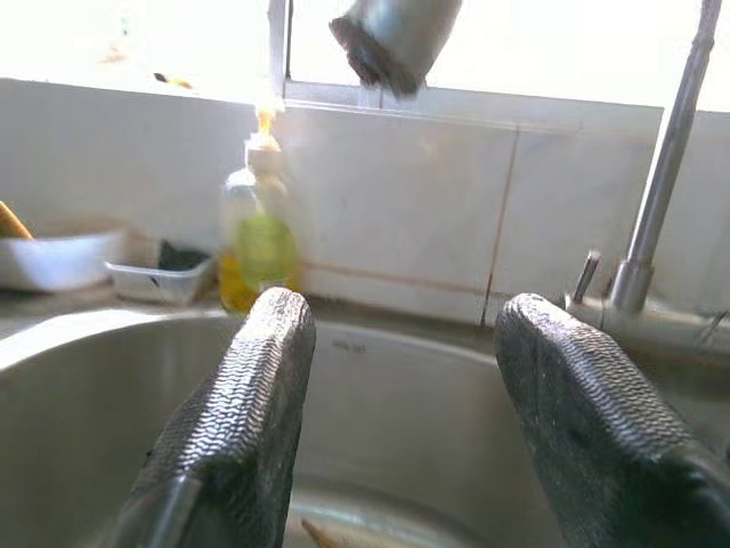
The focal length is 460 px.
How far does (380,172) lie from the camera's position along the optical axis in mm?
430

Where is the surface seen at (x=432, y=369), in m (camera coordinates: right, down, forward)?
(0.060, 0.088, 0.400)

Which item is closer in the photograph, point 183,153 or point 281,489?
point 281,489

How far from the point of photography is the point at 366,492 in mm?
442

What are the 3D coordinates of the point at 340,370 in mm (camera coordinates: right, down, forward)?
(-21, 93, 418)

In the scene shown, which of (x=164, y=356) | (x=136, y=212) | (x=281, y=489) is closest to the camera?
(x=281, y=489)

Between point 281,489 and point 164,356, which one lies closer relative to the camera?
point 281,489

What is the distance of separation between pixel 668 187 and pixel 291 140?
0.309 meters

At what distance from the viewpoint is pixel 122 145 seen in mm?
466

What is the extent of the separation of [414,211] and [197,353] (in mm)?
234

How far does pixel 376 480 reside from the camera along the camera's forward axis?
437mm

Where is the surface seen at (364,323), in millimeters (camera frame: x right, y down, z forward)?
(1, 51, 427)

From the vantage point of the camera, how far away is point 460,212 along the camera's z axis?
0.427 meters

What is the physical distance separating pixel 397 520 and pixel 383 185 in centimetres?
31.2

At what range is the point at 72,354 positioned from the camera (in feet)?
1.114

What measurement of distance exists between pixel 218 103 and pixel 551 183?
0.316m

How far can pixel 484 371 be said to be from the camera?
0.384m

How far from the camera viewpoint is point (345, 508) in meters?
0.440

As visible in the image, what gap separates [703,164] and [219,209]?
1.420 ft

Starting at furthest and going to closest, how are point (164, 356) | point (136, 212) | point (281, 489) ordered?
point (136, 212) → point (164, 356) → point (281, 489)

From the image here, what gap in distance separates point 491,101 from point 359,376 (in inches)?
11.49

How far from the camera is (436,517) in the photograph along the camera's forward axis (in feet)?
1.379
